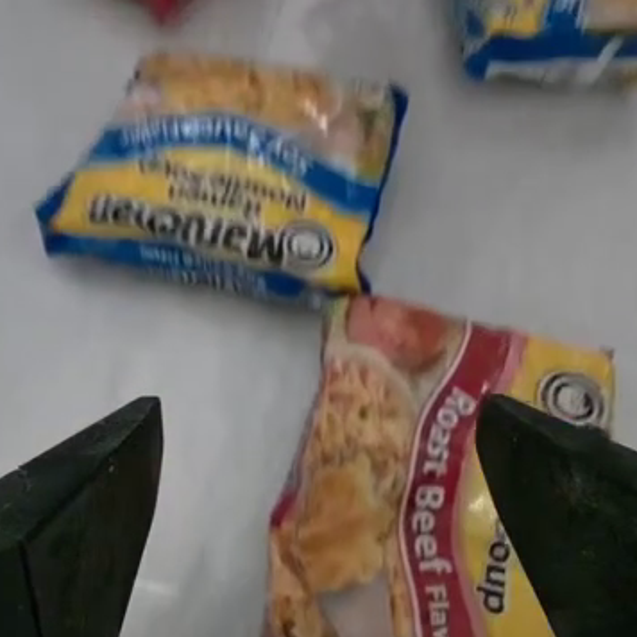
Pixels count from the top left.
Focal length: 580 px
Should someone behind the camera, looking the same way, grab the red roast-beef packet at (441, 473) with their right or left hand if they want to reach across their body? left
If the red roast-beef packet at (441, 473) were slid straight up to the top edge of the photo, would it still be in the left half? no
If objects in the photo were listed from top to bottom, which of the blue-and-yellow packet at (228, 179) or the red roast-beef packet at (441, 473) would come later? the red roast-beef packet
